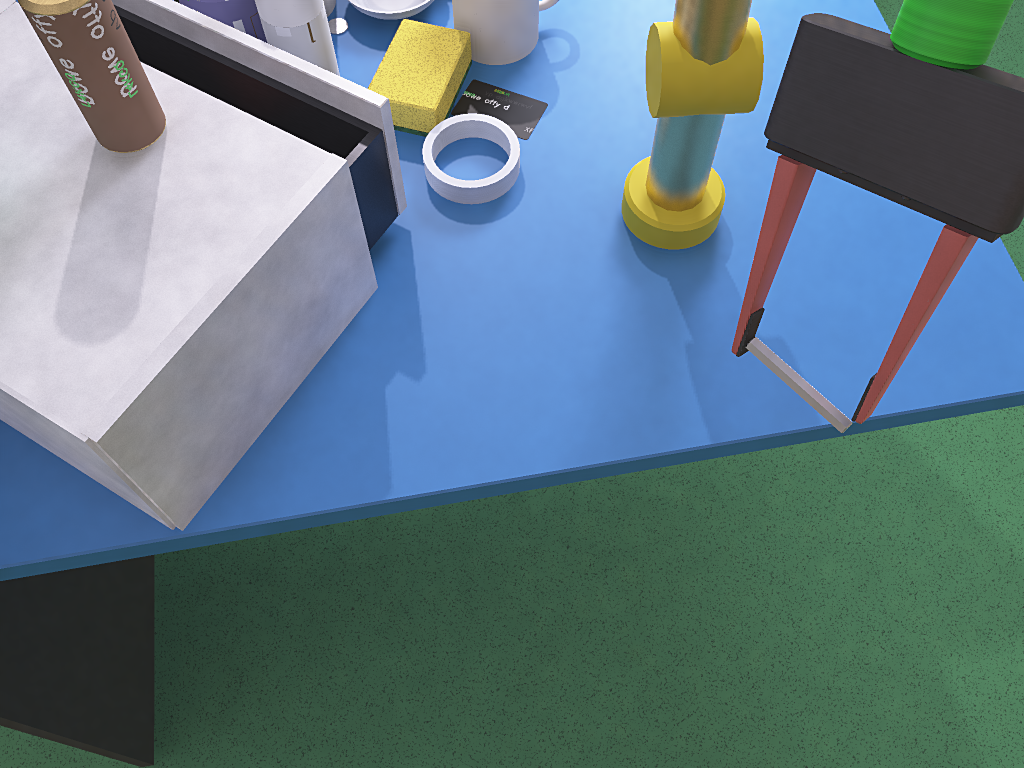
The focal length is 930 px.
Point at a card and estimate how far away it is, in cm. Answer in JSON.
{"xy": [501, 107], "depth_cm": 94.3}
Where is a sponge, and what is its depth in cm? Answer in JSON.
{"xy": [423, 74], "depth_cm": 91.1}
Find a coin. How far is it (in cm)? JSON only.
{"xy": [338, 26], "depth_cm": 99.9}
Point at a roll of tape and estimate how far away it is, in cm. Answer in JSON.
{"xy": [470, 130], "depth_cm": 91.7}
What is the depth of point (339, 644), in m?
1.625
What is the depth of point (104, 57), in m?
0.622
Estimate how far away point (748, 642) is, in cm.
162.1
